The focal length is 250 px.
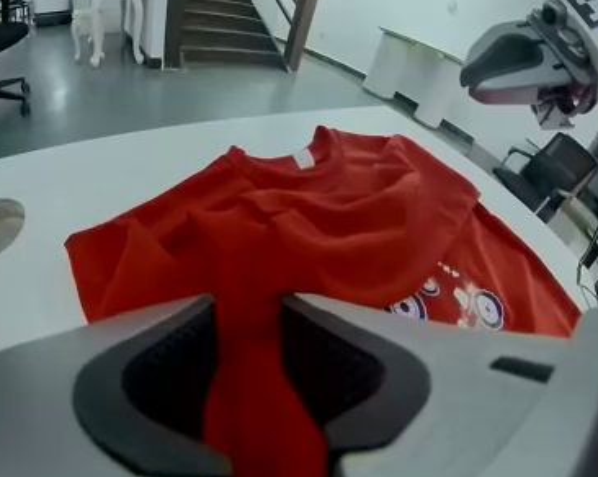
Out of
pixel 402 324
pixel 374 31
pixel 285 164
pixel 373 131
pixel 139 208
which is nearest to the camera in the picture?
pixel 402 324

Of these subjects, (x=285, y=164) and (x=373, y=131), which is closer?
(x=285, y=164)

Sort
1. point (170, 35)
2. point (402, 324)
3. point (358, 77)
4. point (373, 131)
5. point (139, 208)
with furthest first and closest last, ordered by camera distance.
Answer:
point (358, 77), point (170, 35), point (373, 131), point (139, 208), point (402, 324)

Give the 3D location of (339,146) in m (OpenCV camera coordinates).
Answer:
(0.051, -0.109, 0.287)

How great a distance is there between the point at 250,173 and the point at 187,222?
7.3 centimetres

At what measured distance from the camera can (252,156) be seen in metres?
0.24

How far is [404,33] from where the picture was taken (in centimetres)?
235.9

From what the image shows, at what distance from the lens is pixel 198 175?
0.583 feet

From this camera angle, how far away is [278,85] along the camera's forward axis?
1919 millimetres

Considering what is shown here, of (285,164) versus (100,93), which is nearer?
(285,164)

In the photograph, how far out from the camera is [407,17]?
222.4cm

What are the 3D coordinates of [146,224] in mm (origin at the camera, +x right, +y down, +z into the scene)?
(-98, -5, 141)

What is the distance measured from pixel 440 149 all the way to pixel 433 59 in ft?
9.23

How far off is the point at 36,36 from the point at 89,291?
13.305 feet

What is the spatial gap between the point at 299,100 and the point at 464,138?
2.07 m

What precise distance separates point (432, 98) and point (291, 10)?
188.3 centimetres

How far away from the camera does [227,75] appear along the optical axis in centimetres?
173.1

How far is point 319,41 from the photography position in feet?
10.08

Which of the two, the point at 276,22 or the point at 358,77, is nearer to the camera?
the point at 276,22

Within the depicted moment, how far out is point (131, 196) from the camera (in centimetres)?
16.0

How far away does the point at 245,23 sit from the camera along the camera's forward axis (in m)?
2.02

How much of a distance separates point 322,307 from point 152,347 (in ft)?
0.22

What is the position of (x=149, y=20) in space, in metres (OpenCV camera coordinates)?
(-1.076, -1.614, 1.148)
